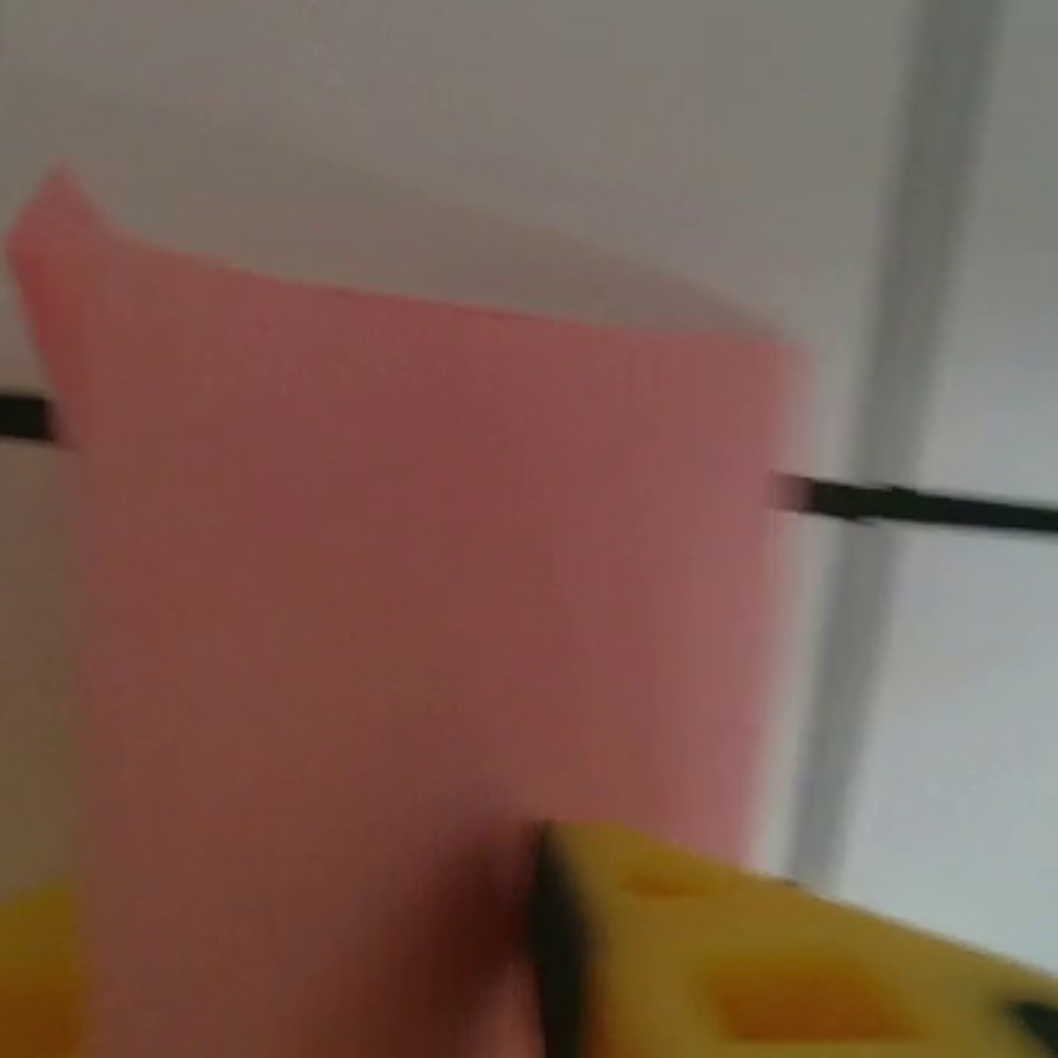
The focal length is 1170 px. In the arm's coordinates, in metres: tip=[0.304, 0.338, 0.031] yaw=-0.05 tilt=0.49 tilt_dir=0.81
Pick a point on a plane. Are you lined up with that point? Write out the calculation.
Plane: at (401, 680)
Going straight down, the gripper lands at: (391, 881)
Error right in the image ≈ 0.003 m
Error up in the image ≈ 0.014 m
Image right, in the arm's axes = (cos(yaw), sin(yaw)) = (cos(-0.05), sin(-0.05)) = (0.999, -0.050)
Image up, in the arm's axes = (-sin(yaw), cos(yaw)) = (0.050, 0.999)
Move = error right × image right + error up × image up = 0.003 × (0.999, -0.050) + 0.014 × (0.050, 0.999) = (0.004, 0.014) m
Target = tip + move = (0.304, 0.338) + (0.004, 0.014) = (0.308, 0.352) m
Distance to move = √(0.004² + 0.014²) = 0.015 m
Lined up (within 0.02 m)? 0.015 < 0.02, so yes
